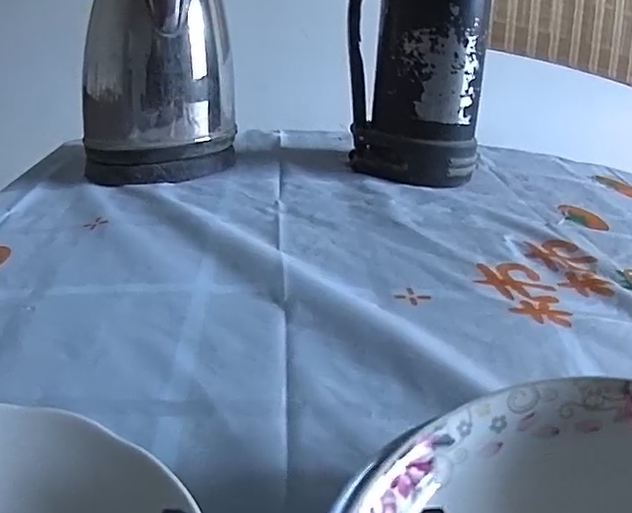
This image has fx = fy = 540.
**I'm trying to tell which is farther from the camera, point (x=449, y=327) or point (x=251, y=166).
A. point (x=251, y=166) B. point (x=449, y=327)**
A

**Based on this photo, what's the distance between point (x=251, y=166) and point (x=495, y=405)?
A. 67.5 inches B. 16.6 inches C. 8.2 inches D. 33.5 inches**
B

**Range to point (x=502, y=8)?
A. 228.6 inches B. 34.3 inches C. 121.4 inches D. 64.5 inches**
D

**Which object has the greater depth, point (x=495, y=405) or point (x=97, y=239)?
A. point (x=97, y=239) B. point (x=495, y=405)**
A

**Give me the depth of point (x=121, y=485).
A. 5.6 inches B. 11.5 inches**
A

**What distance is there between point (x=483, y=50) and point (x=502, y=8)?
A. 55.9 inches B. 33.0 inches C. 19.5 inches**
A

